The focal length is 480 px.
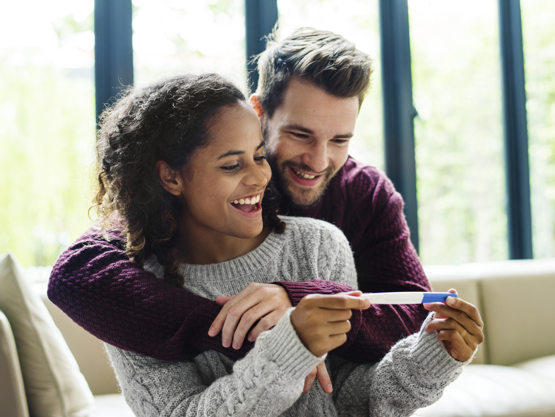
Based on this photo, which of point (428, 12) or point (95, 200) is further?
point (428, 12)

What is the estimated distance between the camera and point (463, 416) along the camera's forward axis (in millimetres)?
1528

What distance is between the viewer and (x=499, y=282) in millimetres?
2143

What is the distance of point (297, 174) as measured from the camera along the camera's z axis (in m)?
1.45

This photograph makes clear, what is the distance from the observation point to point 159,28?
2.30 metres

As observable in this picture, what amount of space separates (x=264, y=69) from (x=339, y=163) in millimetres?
396

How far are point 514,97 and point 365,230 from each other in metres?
1.81

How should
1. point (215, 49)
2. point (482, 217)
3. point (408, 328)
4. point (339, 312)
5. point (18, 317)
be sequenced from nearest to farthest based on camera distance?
point (339, 312), point (408, 328), point (18, 317), point (215, 49), point (482, 217)

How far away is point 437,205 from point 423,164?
25cm

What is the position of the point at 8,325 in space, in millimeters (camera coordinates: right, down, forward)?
(-707, 306, 1259)

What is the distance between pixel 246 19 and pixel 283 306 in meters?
1.83

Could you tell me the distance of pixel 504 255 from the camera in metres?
2.84

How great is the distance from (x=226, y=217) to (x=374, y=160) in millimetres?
1651

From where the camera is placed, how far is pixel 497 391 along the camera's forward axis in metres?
1.66

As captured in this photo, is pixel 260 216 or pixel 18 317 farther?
pixel 18 317

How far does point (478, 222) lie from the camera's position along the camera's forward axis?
2802mm

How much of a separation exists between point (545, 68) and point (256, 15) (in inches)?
69.4

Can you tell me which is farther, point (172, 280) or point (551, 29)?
point (551, 29)

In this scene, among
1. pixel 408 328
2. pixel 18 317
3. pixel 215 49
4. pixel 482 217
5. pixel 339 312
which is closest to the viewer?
pixel 339 312

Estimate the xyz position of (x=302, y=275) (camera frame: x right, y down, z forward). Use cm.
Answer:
(6, 17, 117)

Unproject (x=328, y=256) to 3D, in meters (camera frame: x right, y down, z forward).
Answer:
(0.13, 0.12, 1.18)

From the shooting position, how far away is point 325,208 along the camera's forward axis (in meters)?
1.55

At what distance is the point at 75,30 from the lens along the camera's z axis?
7.28 ft
